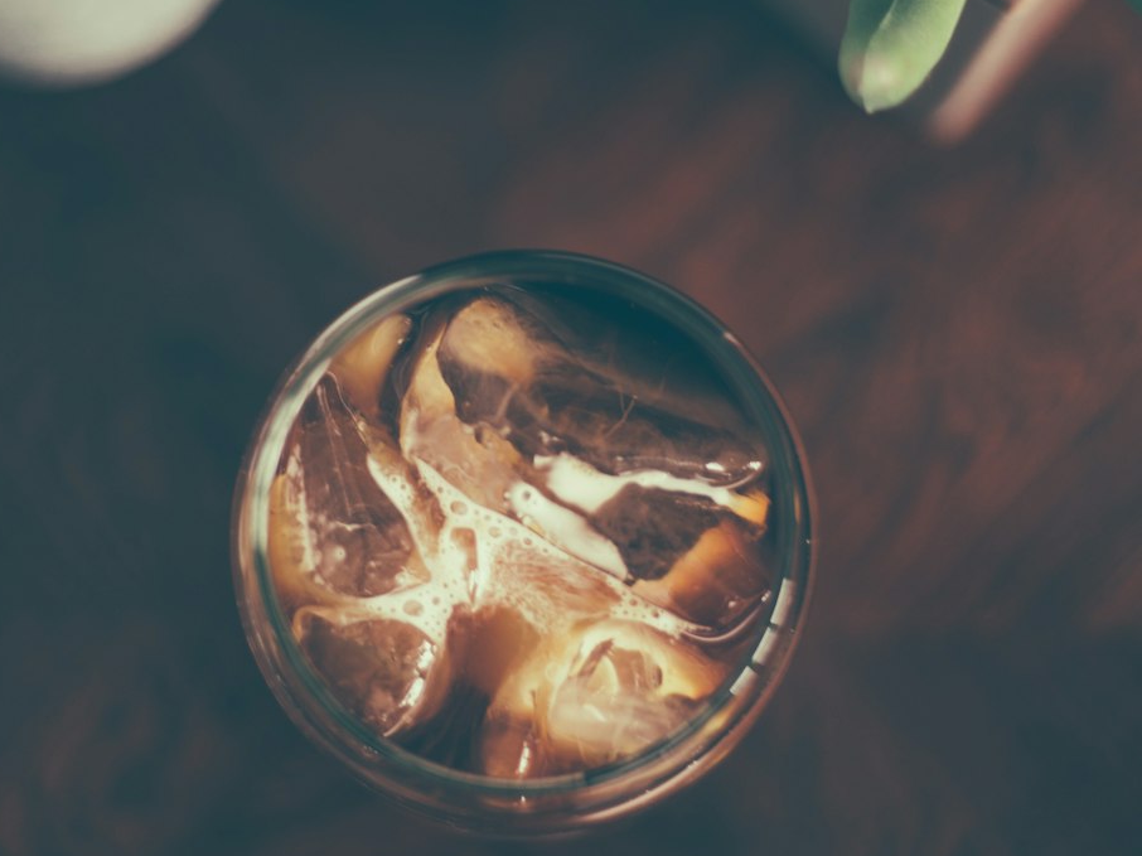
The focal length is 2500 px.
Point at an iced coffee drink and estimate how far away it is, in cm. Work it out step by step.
Location: (524, 535)
Edge pixels: (247, 557), (802, 506)
Size in the image = √((802 − 247)² + (557 − 506)²) = 557 px
Actual size ≈ 8.1 cm
Distance = focal length × actual size ÷ size in the image = 2500 × 8.1 ÷ 557 = 36.4 cm
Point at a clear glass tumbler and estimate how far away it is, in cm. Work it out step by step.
Location: (601, 778)
Edge pixels: (421, 807), (664, 285)
Size in the image = √((664 − 421)² + (807 − 285)²) = 576 px
Actual size ≈ 8.3 cm
Distance = focal length × actual size ÷ size in the image = 2500 × 8.3 ÷ 576 = 36.0 cm
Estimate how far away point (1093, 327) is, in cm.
39.5
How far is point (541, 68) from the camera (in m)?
0.405
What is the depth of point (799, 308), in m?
0.396
